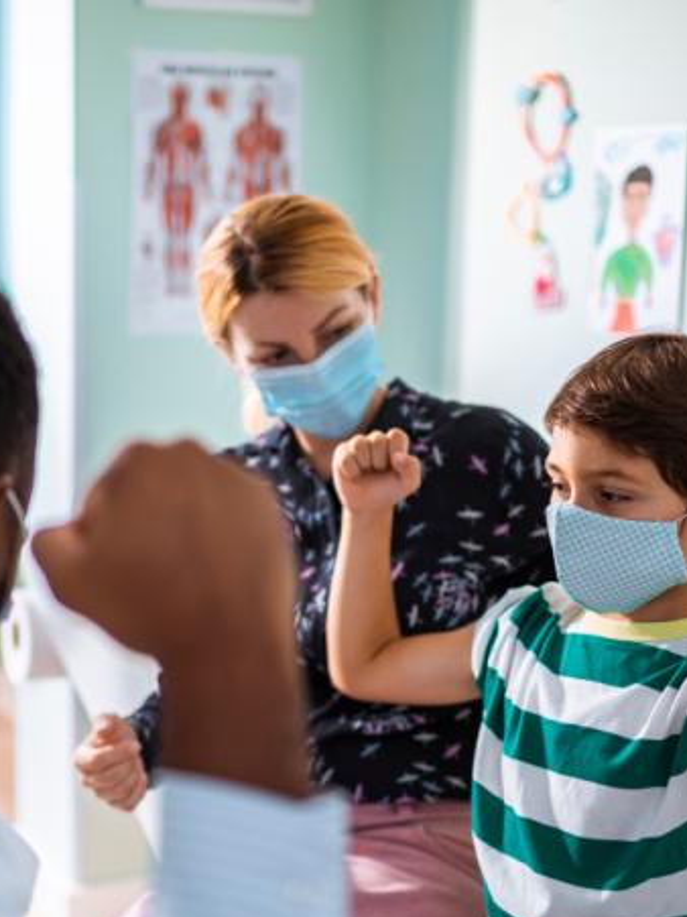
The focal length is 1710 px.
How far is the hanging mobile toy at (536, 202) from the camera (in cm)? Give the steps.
Endpoints: (554, 69), (536, 309)
Real size ≈ 37.6 cm
Size in the image = √((554 − 536)² + (309 − 69)²) = 241 px
Distance = focal length × real size ÷ size in the image = 1710 × 37.6 ÷ 241 = 266.8 cm
